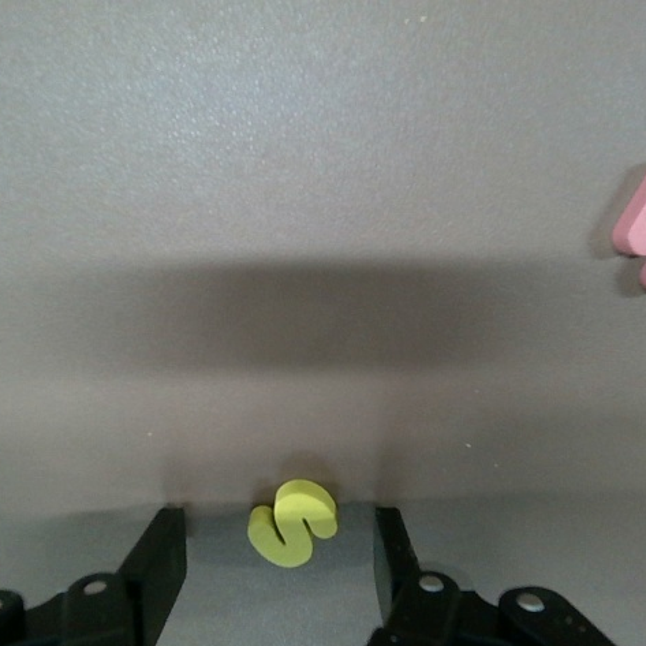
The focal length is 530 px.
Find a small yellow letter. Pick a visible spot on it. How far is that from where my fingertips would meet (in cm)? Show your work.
Where the fingertips would meet: pixel (278, 533), depth ≈ 16.4 cm
Small yellow letter: pixel (305, 511), depth ≈ 14.8 cm
Ahead = object depth - fingertip depth = 14.8 - 16.4 = -1.6 cm
Right of the fingertips ≈ 0.9 cm
Down from the fingertips ≈ -1.2 cm
Total distance = sqrt(ahead^2 + right^2 + down^2) = sqrt((-1.6)^2 + 0.9^2 + (-1.2)^2) = 2.2 cm
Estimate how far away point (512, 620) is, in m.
0.101
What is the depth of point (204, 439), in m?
0.149
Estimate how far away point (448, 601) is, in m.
0.108
